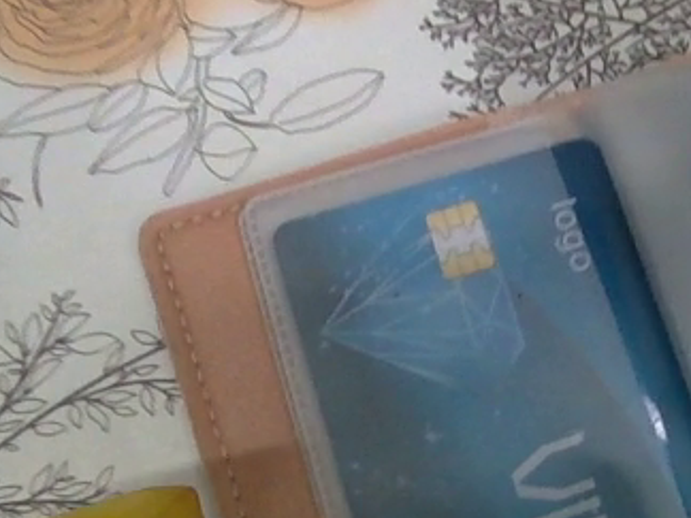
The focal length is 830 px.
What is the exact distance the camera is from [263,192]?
0.141 meters

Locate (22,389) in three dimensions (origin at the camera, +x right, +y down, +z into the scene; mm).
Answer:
(-49, 20, 136)

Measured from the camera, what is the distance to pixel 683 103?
0.439 feet

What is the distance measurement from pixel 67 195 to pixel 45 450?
0.040 metres

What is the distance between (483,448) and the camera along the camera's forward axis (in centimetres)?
13.0

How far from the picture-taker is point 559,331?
131 millimetres

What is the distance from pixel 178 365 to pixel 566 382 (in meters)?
0.061

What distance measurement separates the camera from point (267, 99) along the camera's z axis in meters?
0.144

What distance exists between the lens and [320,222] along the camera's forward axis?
137 mm

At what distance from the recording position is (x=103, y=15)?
148 millimetres

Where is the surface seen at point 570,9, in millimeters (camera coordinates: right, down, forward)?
(41, -46, 146)

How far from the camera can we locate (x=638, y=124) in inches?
5.26

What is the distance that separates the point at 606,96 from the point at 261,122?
6.0 cm

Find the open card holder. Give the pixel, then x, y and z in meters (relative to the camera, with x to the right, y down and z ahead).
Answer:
(197, 389), at (-0.022, 0.020, 0.135)
